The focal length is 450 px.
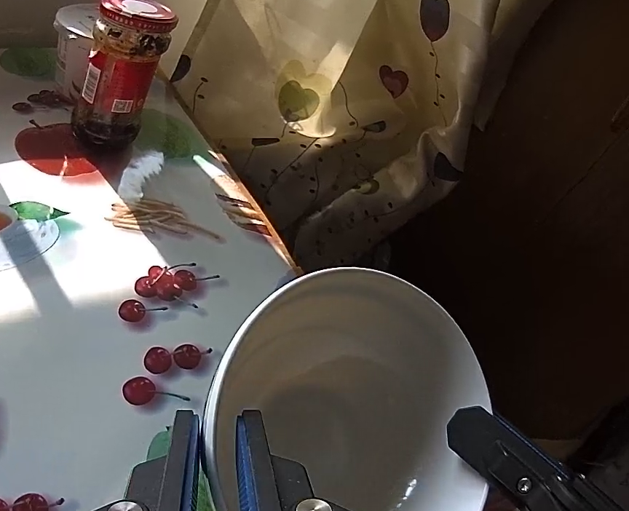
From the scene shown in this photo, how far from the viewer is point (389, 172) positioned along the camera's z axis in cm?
60.0

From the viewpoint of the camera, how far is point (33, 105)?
1.173 feet

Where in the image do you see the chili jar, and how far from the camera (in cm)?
(124, 73), 31.3 cm

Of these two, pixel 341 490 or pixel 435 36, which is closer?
pixel 341 490

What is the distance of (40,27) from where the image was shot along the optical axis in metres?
0.426

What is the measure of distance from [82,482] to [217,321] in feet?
0.480

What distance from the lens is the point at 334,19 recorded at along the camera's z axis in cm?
44.5

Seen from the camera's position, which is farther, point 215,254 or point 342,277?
point 215,254

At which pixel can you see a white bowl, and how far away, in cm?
[347, 391], 16.1 cm

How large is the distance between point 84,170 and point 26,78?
0.558 feet

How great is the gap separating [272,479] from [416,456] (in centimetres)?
9.6

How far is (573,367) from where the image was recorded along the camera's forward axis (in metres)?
0.818

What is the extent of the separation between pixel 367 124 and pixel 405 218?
0.449 feet

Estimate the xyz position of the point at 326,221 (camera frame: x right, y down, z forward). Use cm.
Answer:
(1.6, -4.4, 58.7)

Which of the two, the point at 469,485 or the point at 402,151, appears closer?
the point at 469,485

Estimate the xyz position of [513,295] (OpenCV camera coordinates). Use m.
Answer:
(0.430, 0.072, 0.888)

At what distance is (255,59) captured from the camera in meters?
0.499

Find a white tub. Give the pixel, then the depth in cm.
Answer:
(77,40), 33.1 cm

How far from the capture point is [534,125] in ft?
2.668

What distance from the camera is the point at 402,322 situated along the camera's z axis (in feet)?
0.536
